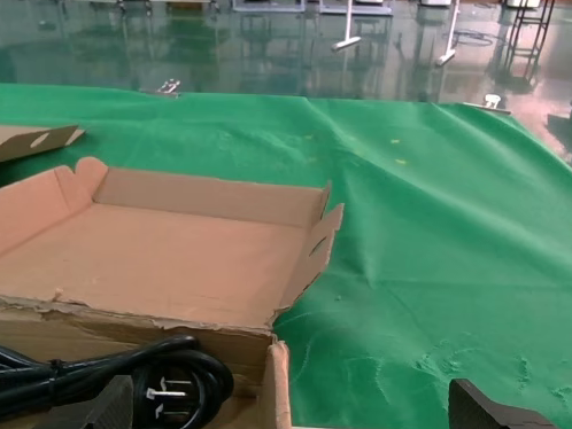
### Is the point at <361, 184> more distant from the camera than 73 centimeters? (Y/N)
N

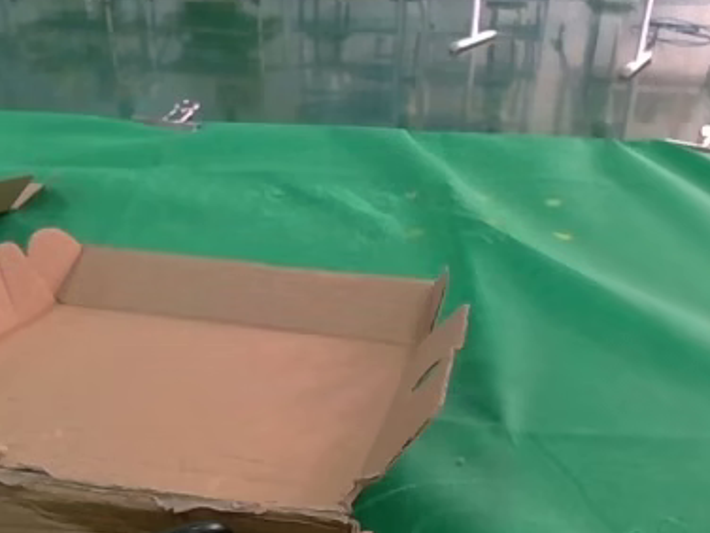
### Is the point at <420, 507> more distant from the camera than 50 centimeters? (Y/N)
N

